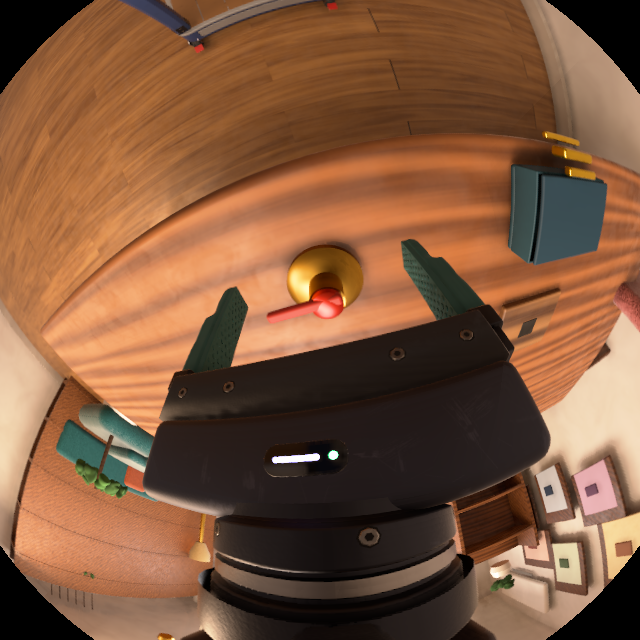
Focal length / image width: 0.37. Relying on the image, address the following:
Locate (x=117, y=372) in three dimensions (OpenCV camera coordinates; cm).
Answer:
(-40.2, 10.4, 33.9)

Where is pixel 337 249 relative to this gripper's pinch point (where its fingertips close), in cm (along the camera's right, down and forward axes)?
(1.6, -3.5, 5.6)

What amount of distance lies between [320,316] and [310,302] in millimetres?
17

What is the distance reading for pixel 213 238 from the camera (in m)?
0.200

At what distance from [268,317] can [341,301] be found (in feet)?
0.210

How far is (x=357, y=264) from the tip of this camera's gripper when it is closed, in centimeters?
7.8

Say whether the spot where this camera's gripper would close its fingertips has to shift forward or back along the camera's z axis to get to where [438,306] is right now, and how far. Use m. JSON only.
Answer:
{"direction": "back", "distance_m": 0.052}

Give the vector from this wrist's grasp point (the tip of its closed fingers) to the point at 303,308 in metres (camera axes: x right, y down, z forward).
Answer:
(-0.013, 0.020, 0.046)

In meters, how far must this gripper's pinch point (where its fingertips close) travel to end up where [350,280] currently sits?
0.078

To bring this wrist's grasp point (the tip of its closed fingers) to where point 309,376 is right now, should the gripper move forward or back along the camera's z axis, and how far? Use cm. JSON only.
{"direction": "back", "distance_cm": 8.8}

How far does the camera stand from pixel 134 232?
849mm

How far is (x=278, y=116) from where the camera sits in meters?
0.623

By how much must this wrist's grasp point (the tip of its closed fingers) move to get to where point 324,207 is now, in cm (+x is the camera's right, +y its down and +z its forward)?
(0.4, -6.8, 3.8)

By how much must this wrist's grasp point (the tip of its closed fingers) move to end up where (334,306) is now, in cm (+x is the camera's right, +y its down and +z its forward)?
(1.3, 1.8, 4.6)

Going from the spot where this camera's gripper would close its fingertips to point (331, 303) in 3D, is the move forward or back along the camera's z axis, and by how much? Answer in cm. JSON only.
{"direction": "forward", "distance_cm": 4.3}

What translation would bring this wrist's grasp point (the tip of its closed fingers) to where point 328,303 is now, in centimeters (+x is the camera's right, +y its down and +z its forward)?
(0.8, 1.6, 4.3)

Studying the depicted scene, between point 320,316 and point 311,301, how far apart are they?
0.017 metres

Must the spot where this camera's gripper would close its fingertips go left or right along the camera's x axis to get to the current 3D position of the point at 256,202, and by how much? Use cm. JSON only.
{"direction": "left", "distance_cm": 5.4}

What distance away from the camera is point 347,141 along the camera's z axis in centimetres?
69.8

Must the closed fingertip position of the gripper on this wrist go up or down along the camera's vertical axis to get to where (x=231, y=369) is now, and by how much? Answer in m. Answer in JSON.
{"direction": "down", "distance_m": 0.045}
